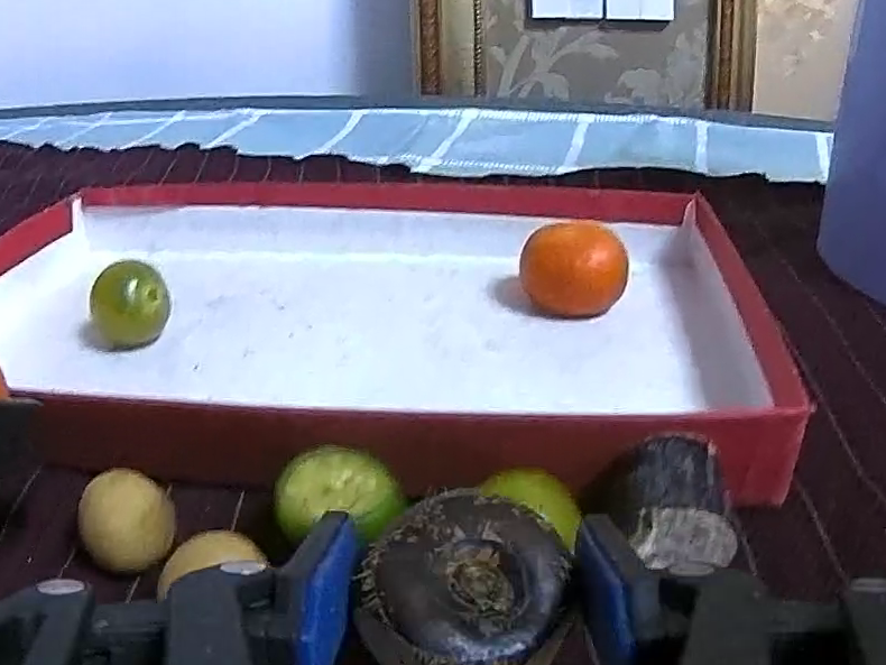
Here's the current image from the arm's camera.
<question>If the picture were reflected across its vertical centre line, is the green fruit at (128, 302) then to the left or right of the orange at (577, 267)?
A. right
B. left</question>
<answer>A</answer>
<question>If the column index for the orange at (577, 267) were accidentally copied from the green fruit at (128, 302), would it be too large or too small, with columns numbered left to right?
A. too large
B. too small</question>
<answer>B</answer>
